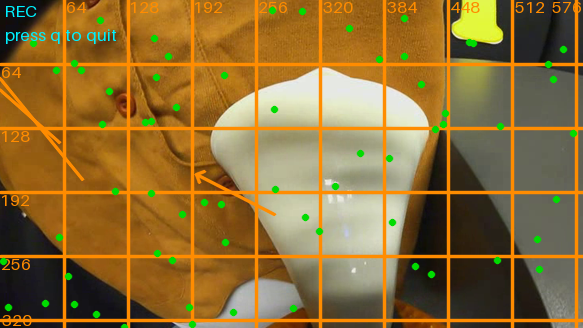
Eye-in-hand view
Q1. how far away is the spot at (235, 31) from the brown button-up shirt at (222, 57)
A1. 0.015 m

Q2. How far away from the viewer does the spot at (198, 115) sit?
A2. 0.122 m

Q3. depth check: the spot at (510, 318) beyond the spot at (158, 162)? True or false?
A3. false

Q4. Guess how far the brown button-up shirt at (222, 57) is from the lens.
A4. 0.110 m

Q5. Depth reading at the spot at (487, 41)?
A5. 0.481 m

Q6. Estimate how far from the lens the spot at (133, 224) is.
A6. 0.167 m

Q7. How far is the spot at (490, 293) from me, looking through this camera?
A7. 0.092 m

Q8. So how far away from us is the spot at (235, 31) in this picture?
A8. 0.103 m

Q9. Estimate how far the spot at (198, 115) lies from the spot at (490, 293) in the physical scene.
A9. 0.186 m

